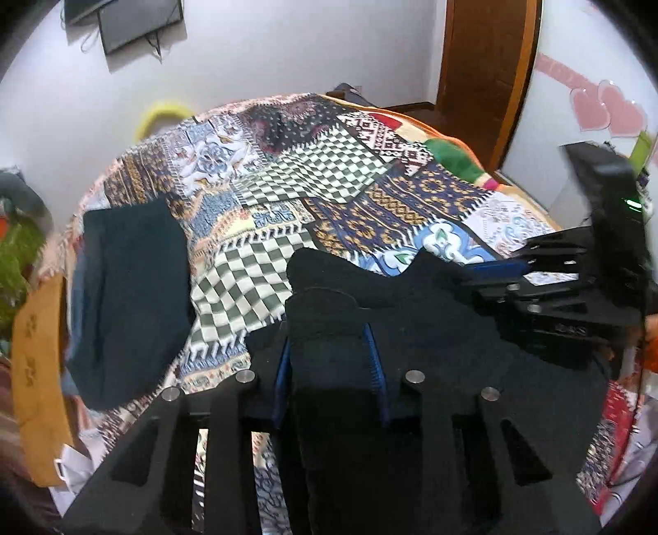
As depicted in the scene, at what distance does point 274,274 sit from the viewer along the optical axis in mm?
247

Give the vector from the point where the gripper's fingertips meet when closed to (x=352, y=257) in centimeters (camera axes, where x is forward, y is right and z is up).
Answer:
(14.5, 2.4, 4.2)

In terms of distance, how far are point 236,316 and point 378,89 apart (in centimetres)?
193.3

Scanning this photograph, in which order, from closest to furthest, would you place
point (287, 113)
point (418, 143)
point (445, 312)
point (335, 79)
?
point (445, 312), point (418, 143), point (287, 113), point (335, 79)

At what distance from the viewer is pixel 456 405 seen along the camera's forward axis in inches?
2.37

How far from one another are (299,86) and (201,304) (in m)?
1.505

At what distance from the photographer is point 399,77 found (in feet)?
4.994

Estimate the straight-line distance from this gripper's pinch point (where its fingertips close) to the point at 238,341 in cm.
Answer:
11.4

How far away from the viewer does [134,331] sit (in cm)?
24.5

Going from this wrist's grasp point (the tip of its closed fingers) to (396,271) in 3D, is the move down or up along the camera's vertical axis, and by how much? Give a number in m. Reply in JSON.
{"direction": "up", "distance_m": 0.027}

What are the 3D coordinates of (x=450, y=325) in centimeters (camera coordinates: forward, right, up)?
(15.8, 8.3, -4.2)

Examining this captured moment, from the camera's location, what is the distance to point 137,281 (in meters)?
0.288

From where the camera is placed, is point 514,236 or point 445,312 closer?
point 445,312

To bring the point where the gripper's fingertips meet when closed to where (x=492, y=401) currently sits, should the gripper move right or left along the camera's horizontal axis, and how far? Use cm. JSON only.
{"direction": "right", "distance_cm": 5.0}

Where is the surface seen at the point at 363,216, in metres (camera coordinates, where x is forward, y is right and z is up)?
(0.359, 0.047, 0.070)

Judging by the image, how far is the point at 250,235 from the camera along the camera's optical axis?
0.890 ft

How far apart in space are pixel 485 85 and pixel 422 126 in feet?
5.354

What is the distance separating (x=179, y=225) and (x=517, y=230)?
52.5 cm

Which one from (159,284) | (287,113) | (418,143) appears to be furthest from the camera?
(287,113)

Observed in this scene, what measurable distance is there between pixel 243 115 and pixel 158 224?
360mm

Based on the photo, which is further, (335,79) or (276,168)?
(335,79)

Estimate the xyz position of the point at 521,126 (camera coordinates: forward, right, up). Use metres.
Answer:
(0.857, 0.962, 0.699)

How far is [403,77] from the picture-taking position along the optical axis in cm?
153.4

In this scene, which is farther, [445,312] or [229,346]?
[229,346]

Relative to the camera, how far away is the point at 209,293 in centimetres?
23.6

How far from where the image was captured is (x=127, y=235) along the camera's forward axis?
0.313 m

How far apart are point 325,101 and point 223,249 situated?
488 mm
